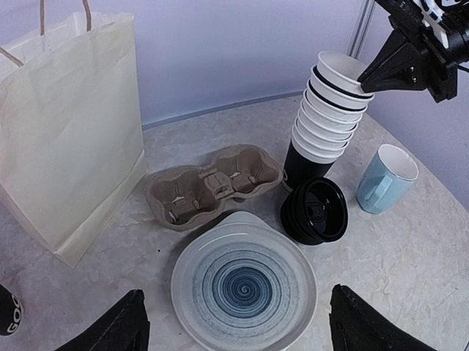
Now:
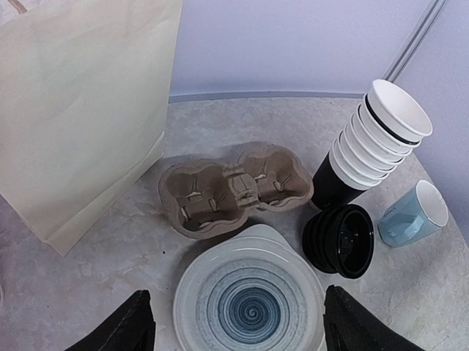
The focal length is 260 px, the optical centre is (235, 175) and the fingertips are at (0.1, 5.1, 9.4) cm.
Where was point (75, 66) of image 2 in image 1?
[61, 101]
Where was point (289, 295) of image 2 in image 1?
[277, 270]
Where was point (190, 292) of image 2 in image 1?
[185, 279]
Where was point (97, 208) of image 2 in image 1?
[97, 221]
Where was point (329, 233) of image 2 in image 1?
[298, 204]
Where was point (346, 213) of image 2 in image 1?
[309, 183]
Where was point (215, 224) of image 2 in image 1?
[197, 216]
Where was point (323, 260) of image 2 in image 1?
[300, 231]
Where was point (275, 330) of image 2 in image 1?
[269, 303]
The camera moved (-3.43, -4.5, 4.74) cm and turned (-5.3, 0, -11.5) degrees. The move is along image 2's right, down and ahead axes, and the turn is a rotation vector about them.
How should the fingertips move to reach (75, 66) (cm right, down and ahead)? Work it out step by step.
Same point in image 1: (61, 101)
Lens distortion: too large to triangulate
Estimated depth ≈ 14.3 cm
Right of the camera ≈ -11.0 cm
Down from the camera ≈ -7.5 cm
From the fingertips = (right, down, depth) - fingertips = (-11.0, -7.5, 14.3) - (0.1, 5.1, 9.4) = (-11.1, -12.6, 4.9) cm
Would closing now pinch that exact spot? no
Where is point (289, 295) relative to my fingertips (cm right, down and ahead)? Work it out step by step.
Same point in image 1: (277, 270)
Lens distortion: too large to triangulate
Estimated depth ≈ 29.6 cm
Right of the camera ≈ 6.8 cm
Down from the camera ≈ 15.0 cm
From the fingertips = (right, down, depth) - fingertips = (6.8, 15.0, 29.6) - (0.1, 5.1, 9.4) = (6.7, 9.9, 20.2) cm
Would closing now pinch that exact spot? no
